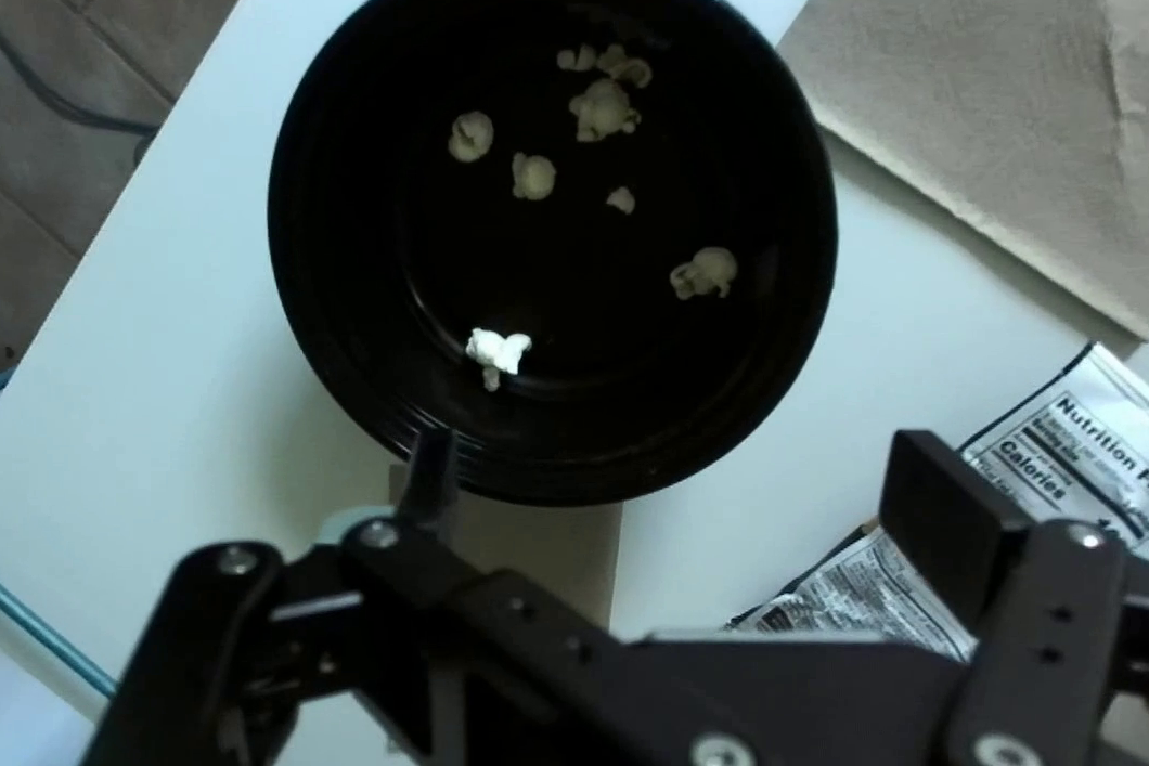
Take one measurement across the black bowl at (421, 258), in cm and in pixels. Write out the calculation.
True span ≈ 18.1 cm
Edges: (271, 245), (835, 245)
Span in pixels = 835 − 271 = 564 px
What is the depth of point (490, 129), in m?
0.286
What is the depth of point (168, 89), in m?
1.175
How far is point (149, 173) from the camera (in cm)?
33.4
